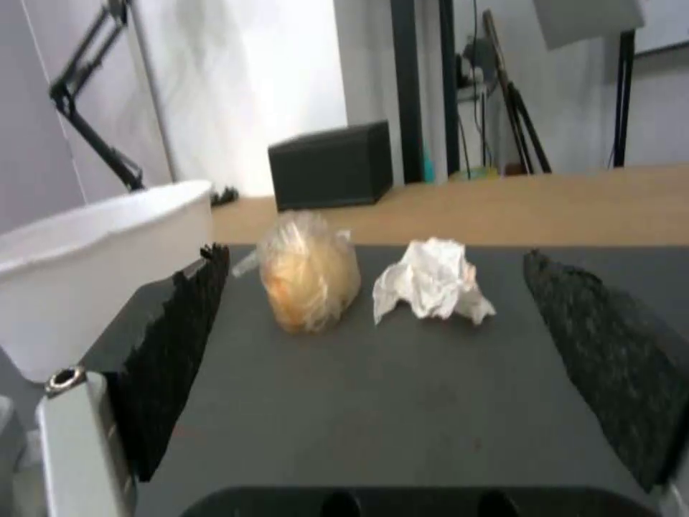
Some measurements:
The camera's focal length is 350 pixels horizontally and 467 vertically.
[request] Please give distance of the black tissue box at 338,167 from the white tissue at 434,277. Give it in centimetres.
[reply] Approximately 34.8 centimetres.
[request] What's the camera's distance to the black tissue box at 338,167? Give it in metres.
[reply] Approximately 0.604 metres.
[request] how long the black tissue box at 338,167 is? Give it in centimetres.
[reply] Approximately 22.2 centimetres.
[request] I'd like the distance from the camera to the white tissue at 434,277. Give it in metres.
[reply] Approximately 0.294 metres.
